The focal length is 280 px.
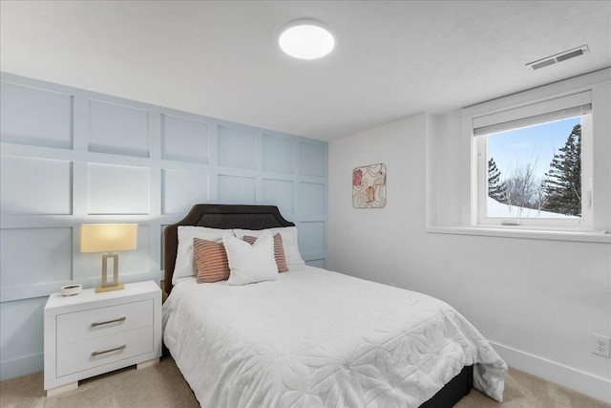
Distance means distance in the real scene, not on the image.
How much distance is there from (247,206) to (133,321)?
1.53m

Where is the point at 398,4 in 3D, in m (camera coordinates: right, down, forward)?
(0.46, -0.99, 1.39)

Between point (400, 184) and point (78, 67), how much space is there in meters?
3.01

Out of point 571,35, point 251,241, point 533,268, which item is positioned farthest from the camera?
point 251,241

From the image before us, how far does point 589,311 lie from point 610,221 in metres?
0.65

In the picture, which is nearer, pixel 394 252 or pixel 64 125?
pixel 64 125

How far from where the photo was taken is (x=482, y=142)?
9.12 feet

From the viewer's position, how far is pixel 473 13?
1454mm

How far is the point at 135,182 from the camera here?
103 inches

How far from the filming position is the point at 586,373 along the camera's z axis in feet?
6.32

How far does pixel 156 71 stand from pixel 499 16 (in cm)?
219

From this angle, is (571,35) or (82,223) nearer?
(571,35)

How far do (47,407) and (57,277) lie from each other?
925mm

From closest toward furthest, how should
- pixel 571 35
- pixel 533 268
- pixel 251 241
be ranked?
pixel 571 35 < pixel 533 268 < pixel 251 241

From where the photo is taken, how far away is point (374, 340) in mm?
1392

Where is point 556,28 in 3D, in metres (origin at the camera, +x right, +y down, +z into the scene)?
(1.39, -0.97, 1.56)

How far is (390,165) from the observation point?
10.7ft

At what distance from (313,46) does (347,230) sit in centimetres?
249

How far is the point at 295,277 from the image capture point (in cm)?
257

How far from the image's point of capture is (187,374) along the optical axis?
1768 millimetres

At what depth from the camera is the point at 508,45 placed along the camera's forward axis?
1.72 m

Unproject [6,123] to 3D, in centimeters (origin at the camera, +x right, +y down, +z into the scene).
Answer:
(-226, -61, 213)

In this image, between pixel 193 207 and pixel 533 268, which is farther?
pixel 193 207
